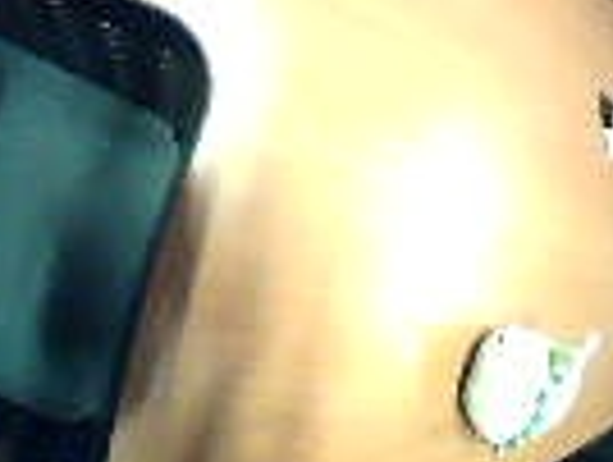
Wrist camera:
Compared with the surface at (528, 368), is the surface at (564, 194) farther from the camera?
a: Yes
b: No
a: Yes
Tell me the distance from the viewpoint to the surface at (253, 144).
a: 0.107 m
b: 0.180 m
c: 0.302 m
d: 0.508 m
c: 0.302 m
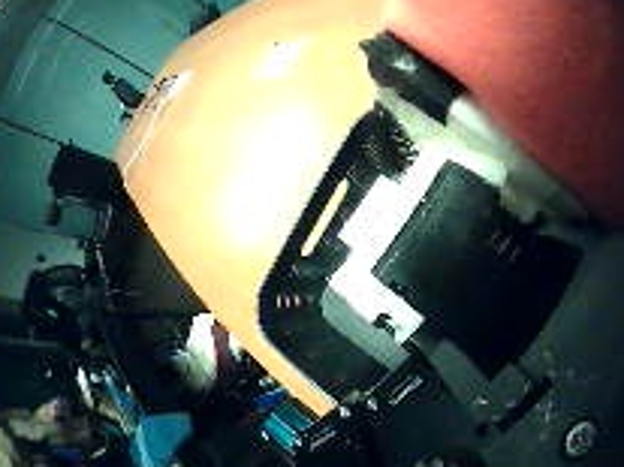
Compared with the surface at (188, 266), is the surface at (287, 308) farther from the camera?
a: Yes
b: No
b: No
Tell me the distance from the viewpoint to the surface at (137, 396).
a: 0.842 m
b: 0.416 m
b: 0.416 m
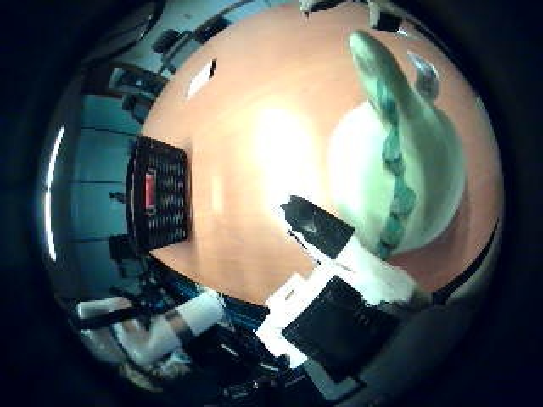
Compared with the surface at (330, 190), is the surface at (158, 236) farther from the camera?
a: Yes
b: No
a: Yes
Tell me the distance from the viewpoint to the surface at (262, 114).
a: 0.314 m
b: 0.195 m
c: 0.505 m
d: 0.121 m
b: 0.195 m
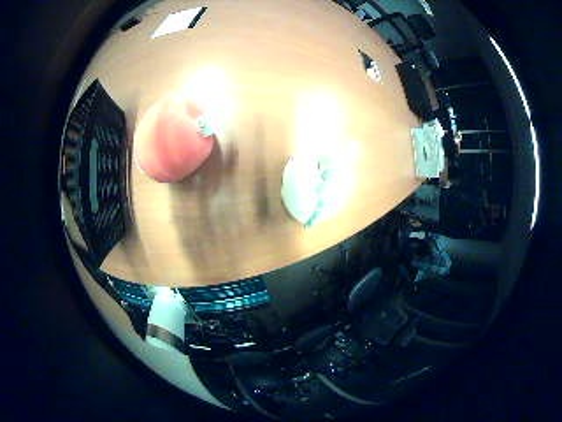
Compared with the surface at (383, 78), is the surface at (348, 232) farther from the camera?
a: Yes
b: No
b: No
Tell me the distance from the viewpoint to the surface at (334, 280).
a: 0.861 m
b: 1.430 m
b: 1.430 m
